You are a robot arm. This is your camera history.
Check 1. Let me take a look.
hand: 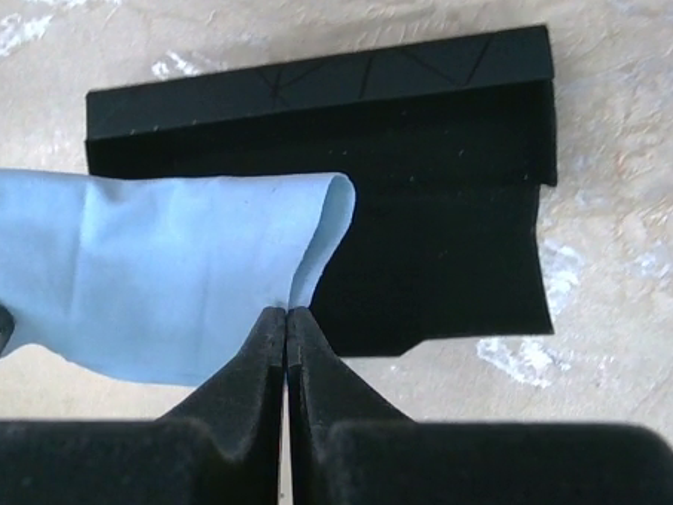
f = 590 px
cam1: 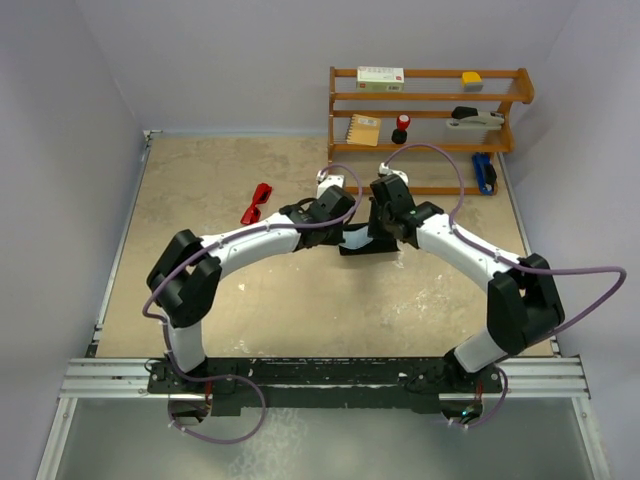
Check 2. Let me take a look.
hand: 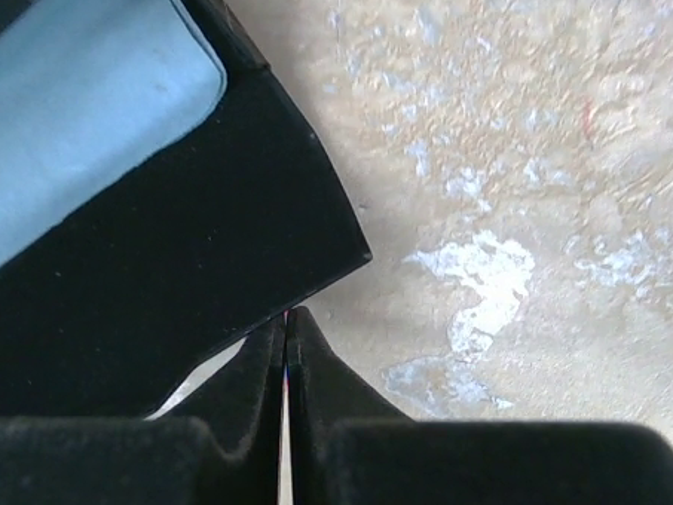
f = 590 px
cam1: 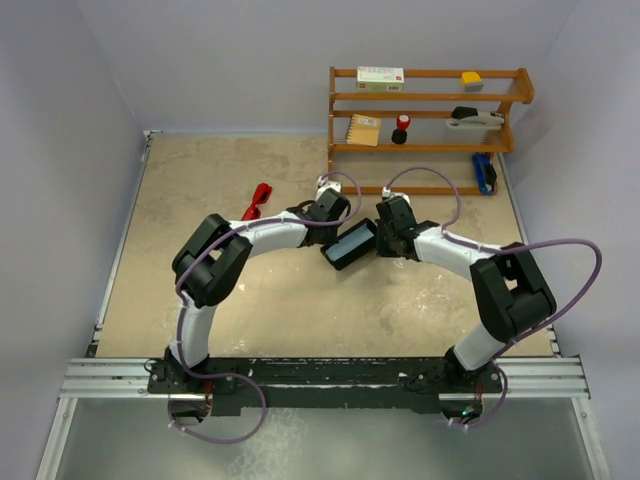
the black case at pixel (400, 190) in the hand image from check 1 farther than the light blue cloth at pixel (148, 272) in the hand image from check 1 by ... 6.1 cm.
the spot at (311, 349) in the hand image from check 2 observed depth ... 11.1 cm.
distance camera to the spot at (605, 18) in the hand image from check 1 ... 21.0 cm.
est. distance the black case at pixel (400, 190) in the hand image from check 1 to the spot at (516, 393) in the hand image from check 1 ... 9.8 cm.
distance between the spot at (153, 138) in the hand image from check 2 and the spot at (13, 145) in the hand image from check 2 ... 3.5 cm.
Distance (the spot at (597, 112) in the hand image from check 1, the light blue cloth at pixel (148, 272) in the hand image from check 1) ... 16.7 cm.
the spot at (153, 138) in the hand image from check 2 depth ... 14.1 cm.
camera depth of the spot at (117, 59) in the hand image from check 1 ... 22.9 cm.
